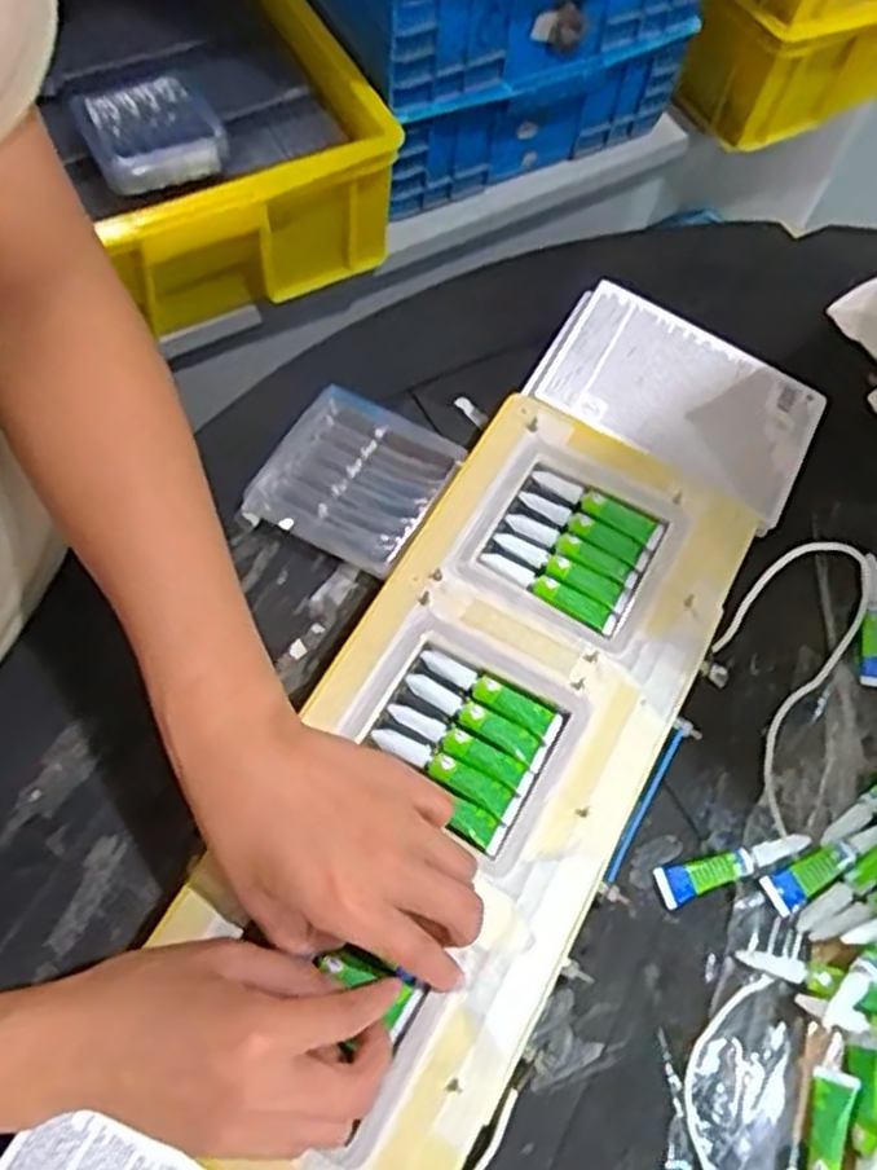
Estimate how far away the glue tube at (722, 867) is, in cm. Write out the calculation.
Opposite edges: (661, 900), (807, 836)
Real size ≈ 8.4 cm
Size in the image = √((807 - 661)² + (900 - 836)²) = 159 px
Focal length ≈ 930 px
Distance from the camera = focal length × real size / size in the image = 930 × 8.4 / 159 = 49.1 cm
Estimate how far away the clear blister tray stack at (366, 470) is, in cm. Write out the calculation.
Opposite edges: (278, 444), (424, 518)
Real size ≈ 10.0 cm
Size in the image = √((424 - 278)² + (518 - 444)²) = 164 px
Distance from the camera = focal length × real size / size in the image = 930 × 10.0 / 164 = 56.7 cm
